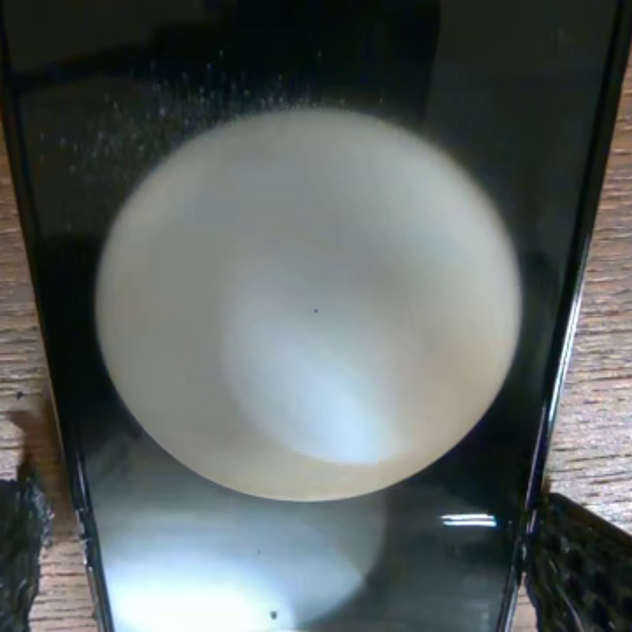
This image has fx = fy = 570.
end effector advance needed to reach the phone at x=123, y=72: 0.2 inches
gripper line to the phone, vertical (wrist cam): up: 2.7 inches
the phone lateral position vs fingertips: left: 0.8 inches
